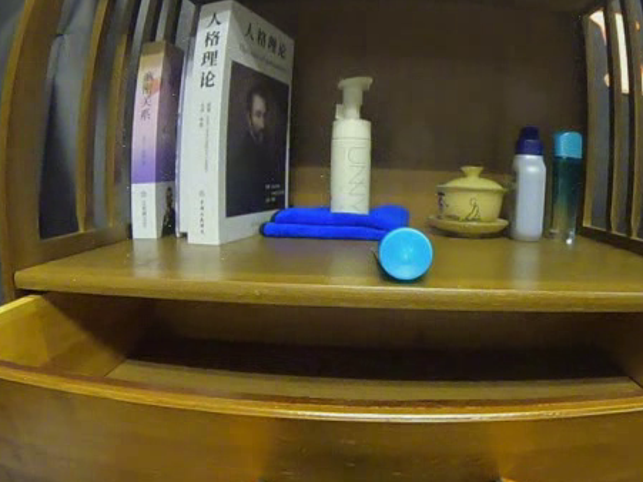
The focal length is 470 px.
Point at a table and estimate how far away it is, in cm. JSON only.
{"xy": [566, 285], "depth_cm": 28.3}
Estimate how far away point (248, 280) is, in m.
0.28
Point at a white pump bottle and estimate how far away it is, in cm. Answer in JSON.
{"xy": [350, 149], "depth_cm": 48.4}
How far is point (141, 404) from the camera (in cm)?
13.2
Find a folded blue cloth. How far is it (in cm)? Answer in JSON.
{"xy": [327, 221], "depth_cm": 45.6}
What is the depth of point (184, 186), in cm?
41.1
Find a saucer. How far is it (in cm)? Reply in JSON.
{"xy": [472, 230], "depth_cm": 48.4}
